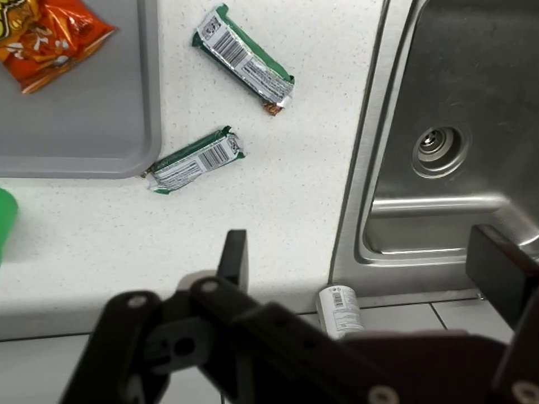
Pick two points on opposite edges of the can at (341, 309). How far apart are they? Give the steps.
True span ≈ 6.7 cm
Edges: (318, 315), (358, 306)
Span in pixels = √((358 - 318)² + (315 - 306)²) = 41 px
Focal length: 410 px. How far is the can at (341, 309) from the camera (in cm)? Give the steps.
Depth = focal length · true span / span in pixels = 410 · 6.7 / 41 = 67.0 cm
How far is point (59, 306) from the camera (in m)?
0.627
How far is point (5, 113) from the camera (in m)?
0.454
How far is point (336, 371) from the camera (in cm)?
7.5
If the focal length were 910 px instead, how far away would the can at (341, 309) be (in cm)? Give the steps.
Depth = focal length · true span / span in pixels = 910 · 6.7 / 41 = 148.7 cm
